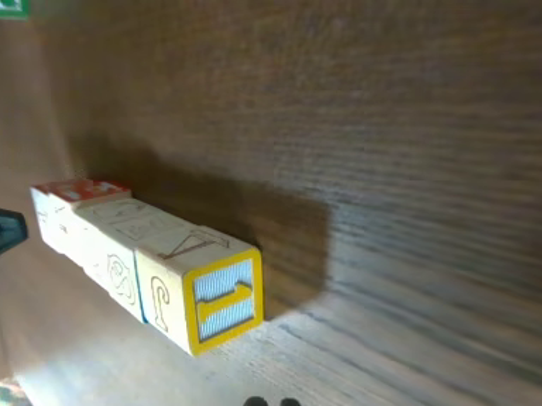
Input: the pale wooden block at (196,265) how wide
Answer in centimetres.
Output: 4.1
